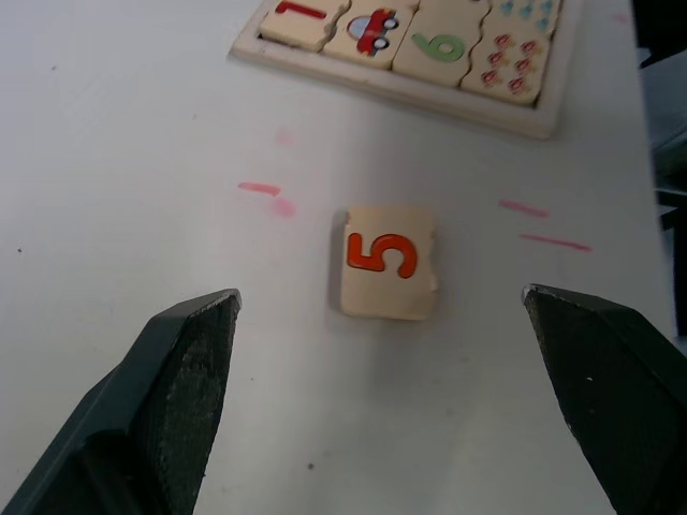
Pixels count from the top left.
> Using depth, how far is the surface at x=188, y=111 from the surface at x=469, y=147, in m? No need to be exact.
0.10 m
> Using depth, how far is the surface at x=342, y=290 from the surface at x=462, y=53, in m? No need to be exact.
0.11 m
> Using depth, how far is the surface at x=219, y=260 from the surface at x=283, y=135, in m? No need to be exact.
0.05 m
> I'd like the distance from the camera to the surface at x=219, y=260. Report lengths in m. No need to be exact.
0.13 m
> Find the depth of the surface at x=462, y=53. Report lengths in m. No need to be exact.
0.16 m
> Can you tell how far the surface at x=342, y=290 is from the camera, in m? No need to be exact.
0.12 m
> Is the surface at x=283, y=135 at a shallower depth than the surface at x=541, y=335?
no
